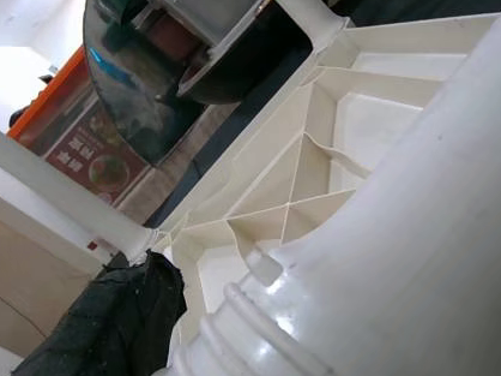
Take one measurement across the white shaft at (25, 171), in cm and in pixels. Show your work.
Actual span ≈ 3.2 cm
Edge pixels: (19, 181), (35, 156)
Apparent span = √((35 - 19)² + (181 - 156)²) = 30 px
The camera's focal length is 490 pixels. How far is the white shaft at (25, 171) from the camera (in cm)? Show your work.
Distance from the camera = focal length × actual span / apparent span = 490 × 3.2 / 30 = 52.3 cm
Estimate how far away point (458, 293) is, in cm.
5.8
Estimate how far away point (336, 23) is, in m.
0.546
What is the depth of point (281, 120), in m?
0.524
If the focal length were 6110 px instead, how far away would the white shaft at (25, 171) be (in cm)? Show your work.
Distance from the camera = focal length × actual span / apparent span = 6110 × 3.2 / 30 = 651.7 cm
